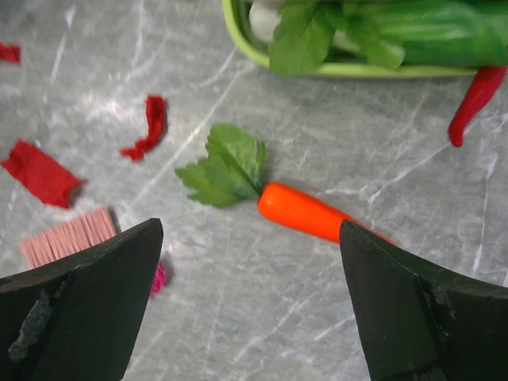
**Question:** How far ahead of the fingertips is the red paper seen at (x=41, y=175), measured along the gripper's pointing direction, in cm?
**Answer:** 17.1

**Question:** Current distance from fingertips to the red strip seen at (x=13, y=51), in cm?
**Answer:** 41.8

**Question:** sideways offset the red paper seen at (x=41, y=175) vs gripper
Report lengths in cm. Count right as positive.
**Answer:** -26.3

